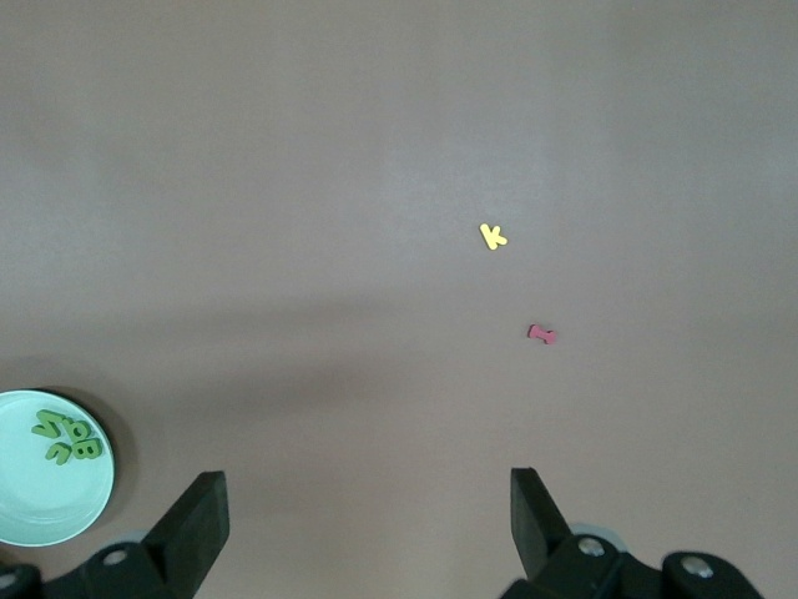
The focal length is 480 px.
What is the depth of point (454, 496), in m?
0.63
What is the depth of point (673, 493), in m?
0.64
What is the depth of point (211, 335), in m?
0.59
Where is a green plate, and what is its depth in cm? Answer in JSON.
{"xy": [56, 456], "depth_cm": 59.6}
